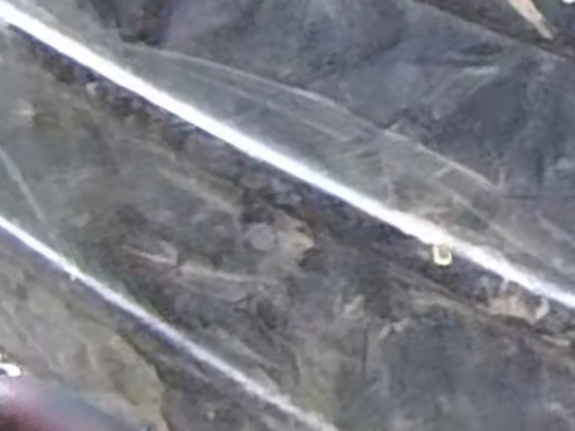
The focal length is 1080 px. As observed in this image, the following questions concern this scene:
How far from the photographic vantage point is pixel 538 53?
15.9cm

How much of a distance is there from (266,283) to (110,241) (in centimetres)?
4.5

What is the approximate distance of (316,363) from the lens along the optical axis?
222mm

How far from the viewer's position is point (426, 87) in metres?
0.173

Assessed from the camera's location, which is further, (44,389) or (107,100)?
(44,389)

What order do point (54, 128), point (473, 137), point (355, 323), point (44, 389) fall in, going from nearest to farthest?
point (473, 137)
point (355, 323)
point (54, 128)
point (44, 389)

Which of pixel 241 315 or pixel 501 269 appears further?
pixel 241 315

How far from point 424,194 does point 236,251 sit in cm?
5.0

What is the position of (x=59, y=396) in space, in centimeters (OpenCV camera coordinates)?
(-5.5, 4.4, 26.2)

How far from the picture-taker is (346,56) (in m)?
0.179

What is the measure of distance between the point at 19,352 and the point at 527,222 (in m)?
0.170

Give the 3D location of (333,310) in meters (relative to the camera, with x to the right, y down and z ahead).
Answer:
(0.009, 0.019, 0.211)

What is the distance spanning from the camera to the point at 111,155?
229 mm

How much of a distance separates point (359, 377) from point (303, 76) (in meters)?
0.065

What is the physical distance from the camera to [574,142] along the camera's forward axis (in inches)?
6.41

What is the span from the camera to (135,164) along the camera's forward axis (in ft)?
0.737

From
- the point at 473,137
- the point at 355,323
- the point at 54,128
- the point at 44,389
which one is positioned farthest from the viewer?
the point at 44,389

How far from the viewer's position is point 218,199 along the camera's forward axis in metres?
0.214

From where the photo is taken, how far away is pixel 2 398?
26.1 centimetres

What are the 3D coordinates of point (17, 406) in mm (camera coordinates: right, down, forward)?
(-64, 46, 261)

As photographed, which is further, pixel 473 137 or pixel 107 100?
pixel 107 100

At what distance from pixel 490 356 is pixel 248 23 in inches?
2.88

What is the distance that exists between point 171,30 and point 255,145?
0.026 metres
